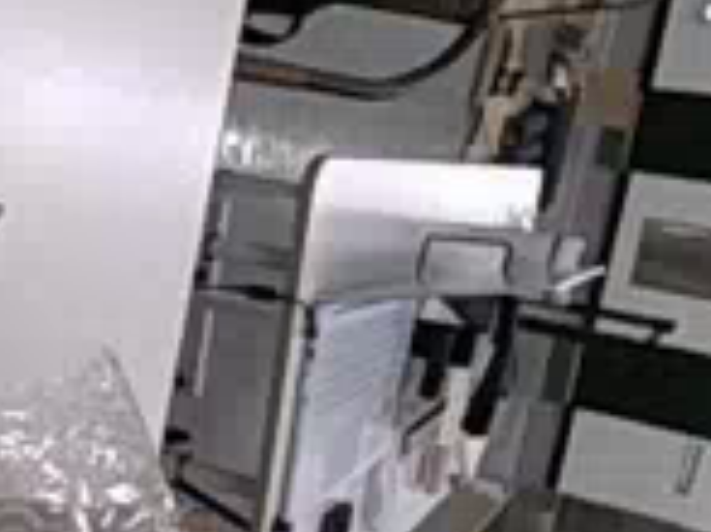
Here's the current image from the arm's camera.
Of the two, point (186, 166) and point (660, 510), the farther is point (660, 510).
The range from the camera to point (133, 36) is 0.45 metres.
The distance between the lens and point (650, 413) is 8.51 metres.
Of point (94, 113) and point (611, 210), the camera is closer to point (94, 113).
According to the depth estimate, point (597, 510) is 8.77 metres from the camera.
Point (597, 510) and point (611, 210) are 2.41 metres apart.
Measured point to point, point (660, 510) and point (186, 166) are 8.75 metres apart.
